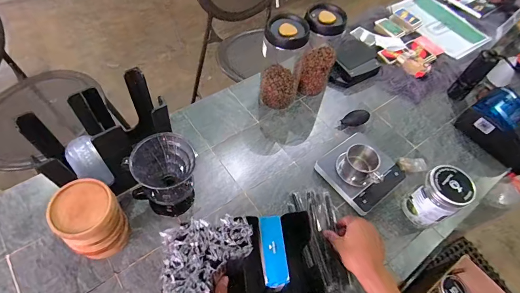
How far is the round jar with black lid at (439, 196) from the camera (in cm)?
65.1
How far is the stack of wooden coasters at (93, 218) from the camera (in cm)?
55.4
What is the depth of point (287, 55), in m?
0.731
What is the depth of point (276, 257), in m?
0.513
